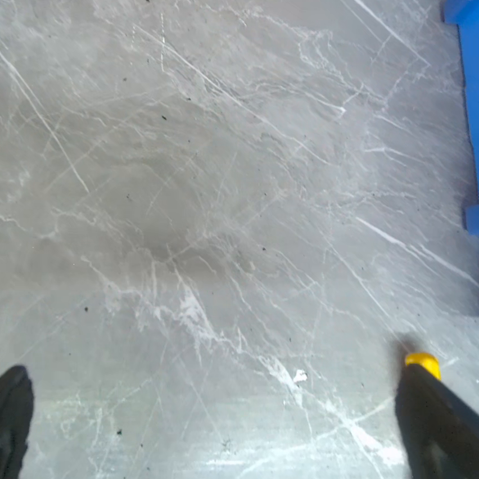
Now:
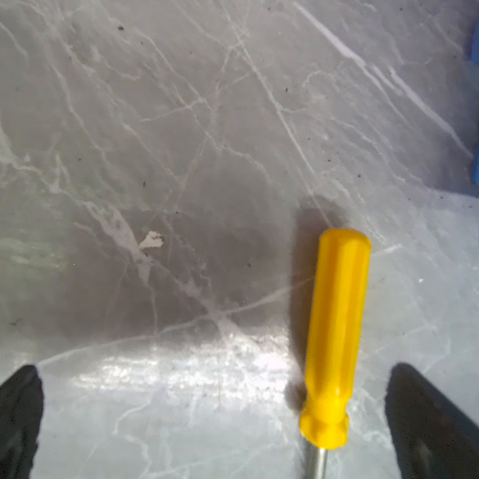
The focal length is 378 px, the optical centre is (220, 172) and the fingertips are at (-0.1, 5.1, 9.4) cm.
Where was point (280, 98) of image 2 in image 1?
[360, 274]
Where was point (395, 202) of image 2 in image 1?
[446, 329]
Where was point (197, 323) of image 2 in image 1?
[337, 431]
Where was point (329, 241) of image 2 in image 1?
[410, 361]
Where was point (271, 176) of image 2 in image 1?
[365, 323]
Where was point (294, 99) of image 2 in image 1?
[368, 273]
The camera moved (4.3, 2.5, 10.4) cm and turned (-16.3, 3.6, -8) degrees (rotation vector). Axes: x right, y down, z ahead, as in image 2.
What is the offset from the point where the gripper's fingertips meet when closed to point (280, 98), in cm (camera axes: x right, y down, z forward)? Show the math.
In image 1: (360, 274)
Lens distortion: small, but non-square pixels can throw off triangulation
Depth by eye ≈ 13.2 cm
Right of the camera ≈ 2.1 cm
Down from the camera ≈ -2.4 cm
From the fingertips = (right, down, depth) - fingertips = (2.1, -2.4, 13.2) - (-0.1, 5.1, 9.4) = (2.2, -7.5, 3.8) cm
If I closed now, would that point be between the fingertips? no
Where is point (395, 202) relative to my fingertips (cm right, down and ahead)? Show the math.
In image 1: (446, 329)
Lens distortion: small, but non-square pixels can throw off triangulation
Depth by eye ≈ 13.8 cm
Right of the camera = (x - centre x) * depth / focal length = (395 - 220) * 13.8 / 378 = 6.4 cm
Down from the camera = (y - centre y) * depth / focal length = (202 - 172) * 13.8 / 378 = 1.1 cm
From the fingertips = (right, down, depth) - fingertips = (6.4, 1.1, 13.8) - (-0.1, 5.1, 9.4) = (6.5, -4.0, 4.4) cm
If I closed now, would that point be between the fingertips? no
